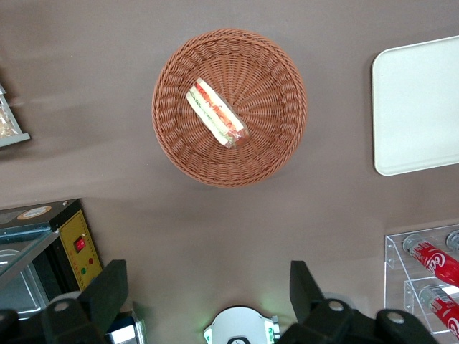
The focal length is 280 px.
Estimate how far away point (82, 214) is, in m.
0.62
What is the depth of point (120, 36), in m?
0.53
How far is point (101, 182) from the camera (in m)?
0.62
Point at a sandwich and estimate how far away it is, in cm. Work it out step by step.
Position in the image: (215, 112)
Edge pixels: (203, 123), (227, 104)
Size in pixels = sqrt((227 - 203)^2 + (123 - 104)^2) = 31 px
Physical size: about 5.2 cm
Distance = focal length * physical size / size in pixels = 280 * 5.2 / 31 = 47.0 cm
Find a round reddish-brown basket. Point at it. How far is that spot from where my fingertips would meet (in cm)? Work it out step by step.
Where the fingertips would meet: pixel (210, 264), depth: about 16.3 cm
Round reddish-brown basket: pixel (265, 142), depth: about 58.4 cm
Ahead = object depth - fingertip depth = 58.4 - 16.3 = 42.1 cm
Right of the fingertips: about 8.4 cm
Down from the fingertips: about -12.1 cm
Distance = sqrt(ahead^2 + right^2 + down^2) = sqrt(42.1^2 + 8.4^2 + (-12.1)^2) = 44.6 cm
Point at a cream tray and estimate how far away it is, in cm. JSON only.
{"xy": [419, 107], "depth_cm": 58.3}
